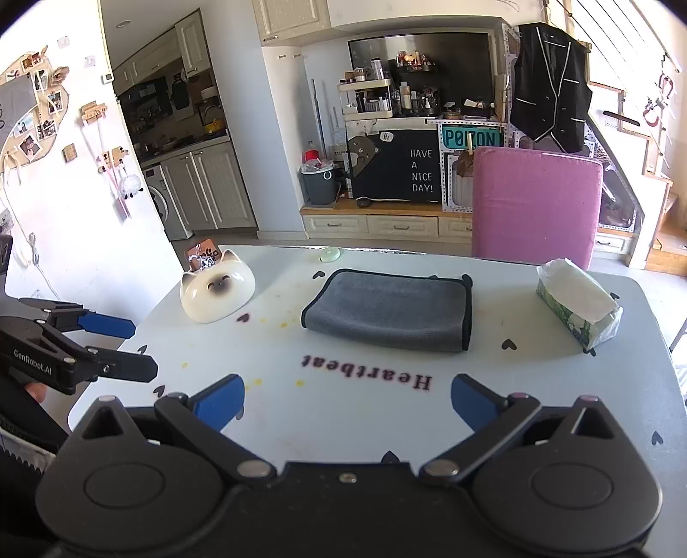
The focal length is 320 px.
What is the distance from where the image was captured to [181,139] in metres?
2.426

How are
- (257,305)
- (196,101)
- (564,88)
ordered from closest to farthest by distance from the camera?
(257,305)
(564,88)
(196,101)

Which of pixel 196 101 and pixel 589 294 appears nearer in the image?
pixel 589 294

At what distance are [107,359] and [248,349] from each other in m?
0.433

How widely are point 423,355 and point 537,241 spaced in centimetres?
144.0

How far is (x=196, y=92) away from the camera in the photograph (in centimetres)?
211.5

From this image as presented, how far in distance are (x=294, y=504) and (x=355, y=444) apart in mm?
397

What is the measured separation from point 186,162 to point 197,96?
1.960 ft

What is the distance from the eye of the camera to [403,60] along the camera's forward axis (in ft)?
4.767

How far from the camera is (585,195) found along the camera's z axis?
1.317 meters

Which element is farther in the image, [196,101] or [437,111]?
[196,101]

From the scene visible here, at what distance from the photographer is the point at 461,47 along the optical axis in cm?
152.7

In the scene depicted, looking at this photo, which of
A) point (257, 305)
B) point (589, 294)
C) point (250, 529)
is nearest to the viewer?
point (250, 529)

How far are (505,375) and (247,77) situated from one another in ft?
7.117

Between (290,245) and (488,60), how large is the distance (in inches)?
79.01

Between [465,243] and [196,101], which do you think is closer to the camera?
[465,243]

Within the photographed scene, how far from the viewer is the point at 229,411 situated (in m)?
0.109

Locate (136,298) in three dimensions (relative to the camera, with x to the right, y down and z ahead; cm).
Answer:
(-90.9, 0.7, 113.3)

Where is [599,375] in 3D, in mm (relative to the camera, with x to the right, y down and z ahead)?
(409, 129, 398)

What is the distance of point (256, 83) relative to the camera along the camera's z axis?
1.667 meters

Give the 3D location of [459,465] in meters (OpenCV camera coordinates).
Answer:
(0.022, 0.035, 0.057)

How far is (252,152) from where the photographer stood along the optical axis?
80.32 inches

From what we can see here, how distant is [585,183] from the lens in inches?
50.54
